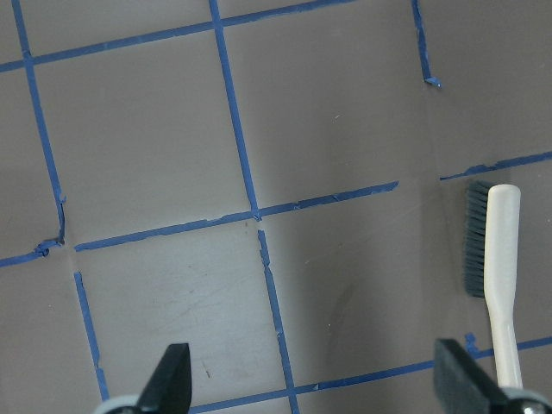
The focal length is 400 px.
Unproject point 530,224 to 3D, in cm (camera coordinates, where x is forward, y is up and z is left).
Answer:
(51.0, -2.1, -32.2)

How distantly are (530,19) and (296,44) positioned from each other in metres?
0.292

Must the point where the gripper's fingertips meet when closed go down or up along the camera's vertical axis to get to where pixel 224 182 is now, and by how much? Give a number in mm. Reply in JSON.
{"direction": "up", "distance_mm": 90}

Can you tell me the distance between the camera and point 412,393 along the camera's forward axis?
20.58 inches

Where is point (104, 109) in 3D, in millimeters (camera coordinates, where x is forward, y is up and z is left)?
(497, 124, 216)

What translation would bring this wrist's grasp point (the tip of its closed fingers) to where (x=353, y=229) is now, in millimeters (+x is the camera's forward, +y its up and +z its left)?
(349, 30, -83)

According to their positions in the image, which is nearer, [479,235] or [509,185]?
[509,185]

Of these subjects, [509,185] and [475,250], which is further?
[475,250]

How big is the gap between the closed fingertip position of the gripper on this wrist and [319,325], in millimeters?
370

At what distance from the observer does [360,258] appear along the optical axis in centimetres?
51.1

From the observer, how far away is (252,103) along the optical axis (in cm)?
49.8

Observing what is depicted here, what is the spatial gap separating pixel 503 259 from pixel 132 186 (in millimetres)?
457

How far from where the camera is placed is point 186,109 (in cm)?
49.8

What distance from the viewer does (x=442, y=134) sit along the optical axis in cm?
50.2

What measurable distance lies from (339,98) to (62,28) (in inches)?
13.85

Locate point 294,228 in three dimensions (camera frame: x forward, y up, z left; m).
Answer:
(0.508, -0.025, -0.021)

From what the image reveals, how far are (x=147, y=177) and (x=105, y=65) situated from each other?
0.146 metres

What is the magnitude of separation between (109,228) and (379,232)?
343 mm

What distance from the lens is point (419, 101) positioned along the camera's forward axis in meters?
0.499

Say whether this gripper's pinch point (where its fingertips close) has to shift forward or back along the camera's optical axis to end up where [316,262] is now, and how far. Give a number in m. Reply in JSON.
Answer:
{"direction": "forward", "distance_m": 0.351}

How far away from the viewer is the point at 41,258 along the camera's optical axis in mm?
508

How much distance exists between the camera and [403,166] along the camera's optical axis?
504mm

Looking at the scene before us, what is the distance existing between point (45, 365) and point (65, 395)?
47mm

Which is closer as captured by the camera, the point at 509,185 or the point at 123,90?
the point at 509,185

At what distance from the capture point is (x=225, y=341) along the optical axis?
0.516 m
